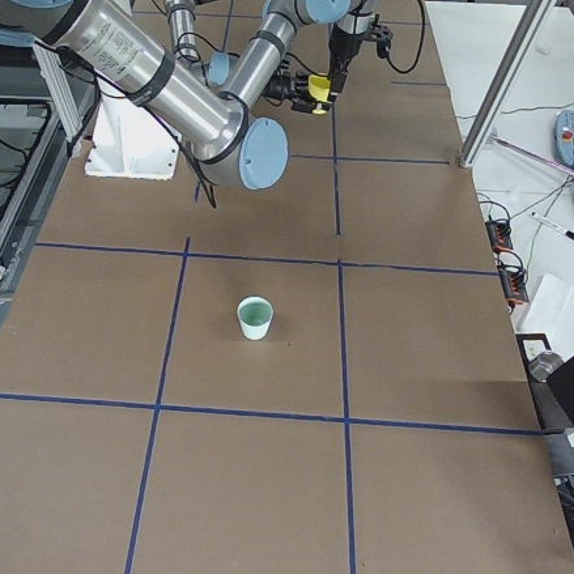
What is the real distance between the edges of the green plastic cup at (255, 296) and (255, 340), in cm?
10.2
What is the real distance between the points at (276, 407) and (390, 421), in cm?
23.7
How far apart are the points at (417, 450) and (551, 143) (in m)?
1.25
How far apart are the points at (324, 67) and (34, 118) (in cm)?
208.2
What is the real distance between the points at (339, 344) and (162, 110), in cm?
65.3
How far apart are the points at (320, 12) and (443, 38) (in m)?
1.38
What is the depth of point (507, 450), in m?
0.97
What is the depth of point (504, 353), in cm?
109.1
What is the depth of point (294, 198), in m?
1.37
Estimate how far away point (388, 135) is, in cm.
152.3
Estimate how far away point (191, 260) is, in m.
1.24
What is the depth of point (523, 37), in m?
1.11
